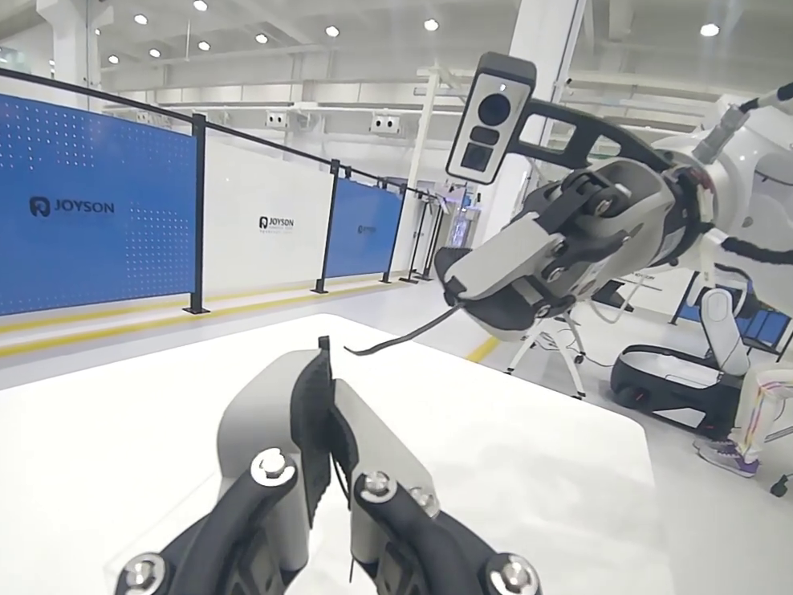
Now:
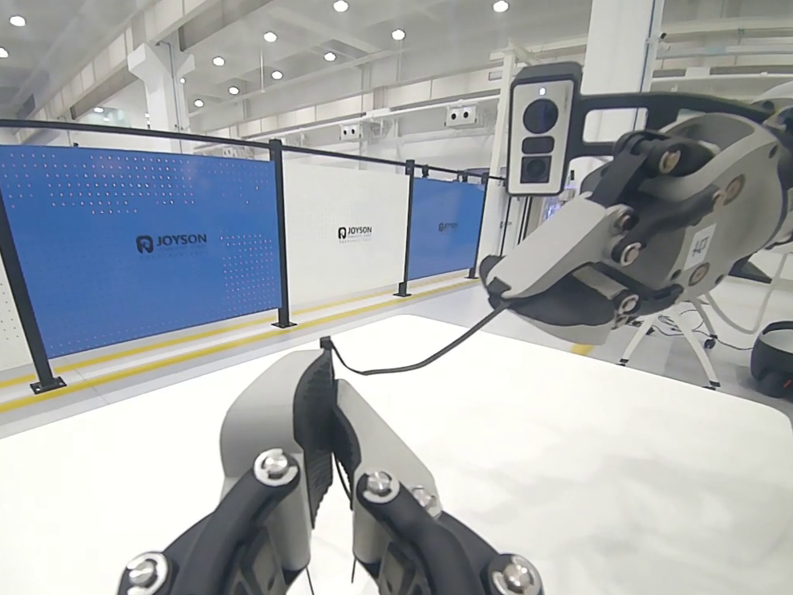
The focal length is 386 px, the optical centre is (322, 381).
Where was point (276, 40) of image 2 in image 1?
[206, 10]
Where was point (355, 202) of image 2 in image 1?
[278, 192]
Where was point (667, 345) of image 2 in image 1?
[545, 358]
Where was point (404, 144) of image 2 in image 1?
[329, 141]
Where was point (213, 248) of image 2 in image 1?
[123, 221]
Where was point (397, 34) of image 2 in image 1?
[331, 30]
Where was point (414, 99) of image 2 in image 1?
[342, 99]
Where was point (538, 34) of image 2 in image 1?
[461, 58]
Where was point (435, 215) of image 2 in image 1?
[355, 217]
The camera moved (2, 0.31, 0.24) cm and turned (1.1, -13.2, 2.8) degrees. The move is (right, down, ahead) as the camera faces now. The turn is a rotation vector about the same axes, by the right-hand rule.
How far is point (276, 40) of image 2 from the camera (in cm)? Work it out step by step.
Match in image 1: (206, 10)
Lens distortion: too large to triangulate
Depth by eye ≈ 471.0 cm
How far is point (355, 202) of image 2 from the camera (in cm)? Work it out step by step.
Match in image 1: (278, 192)
Lens distortion: small
With the camera's turn undone = (278, 192) rotated by (-1.1, 13.2, -2.8) degrees = (358, 202)
Shift in x = 358 - 355 = 3 px, too small to triangulate
Depth by eye ≈ 298.8 cm
